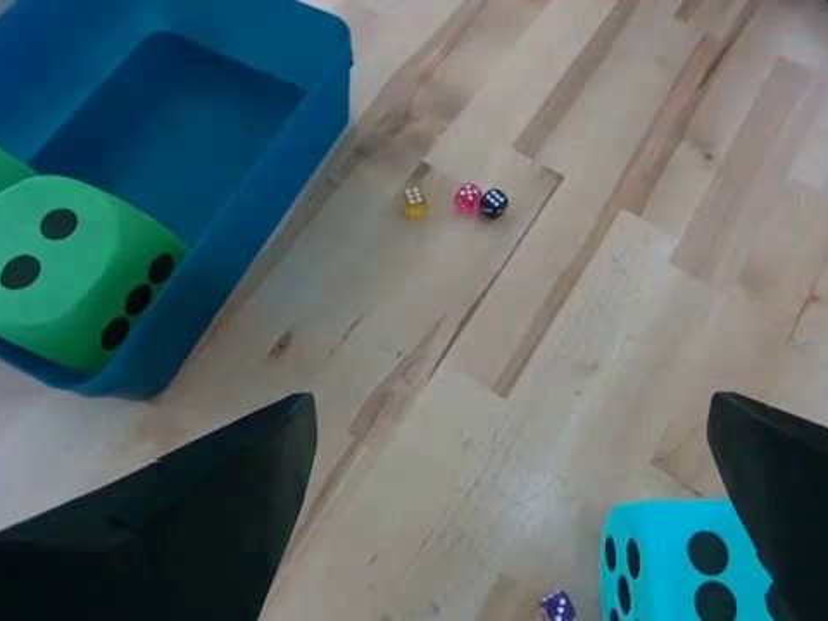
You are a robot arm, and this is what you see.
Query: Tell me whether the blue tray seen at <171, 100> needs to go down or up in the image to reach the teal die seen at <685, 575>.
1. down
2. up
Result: 1.
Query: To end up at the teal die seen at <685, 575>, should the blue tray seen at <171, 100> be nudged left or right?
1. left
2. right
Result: 2.
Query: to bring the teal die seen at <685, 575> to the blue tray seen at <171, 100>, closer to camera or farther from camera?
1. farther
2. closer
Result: 1.
